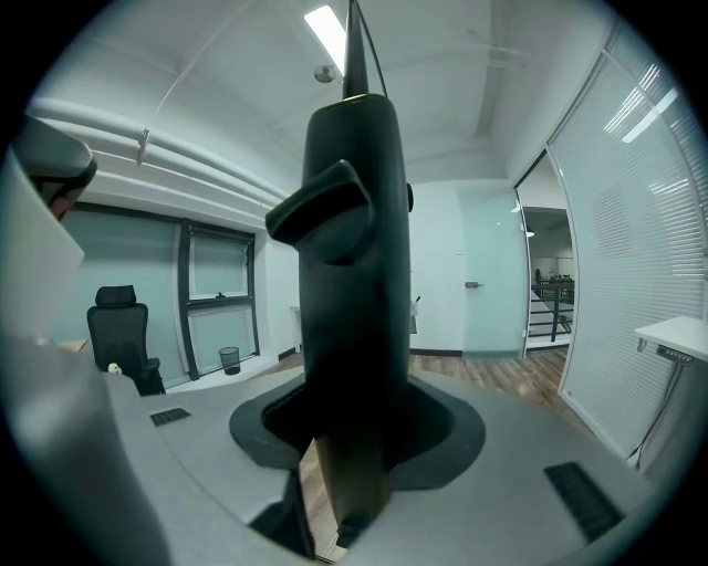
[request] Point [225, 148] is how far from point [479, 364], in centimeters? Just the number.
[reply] 391.6
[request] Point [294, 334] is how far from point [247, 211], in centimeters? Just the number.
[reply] 180.6
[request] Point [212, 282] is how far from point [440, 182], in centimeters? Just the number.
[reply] 322.0
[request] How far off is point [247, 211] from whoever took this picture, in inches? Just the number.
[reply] 65.7
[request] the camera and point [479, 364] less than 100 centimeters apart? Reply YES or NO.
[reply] NO.
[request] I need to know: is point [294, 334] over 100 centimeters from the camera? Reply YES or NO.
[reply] YES.
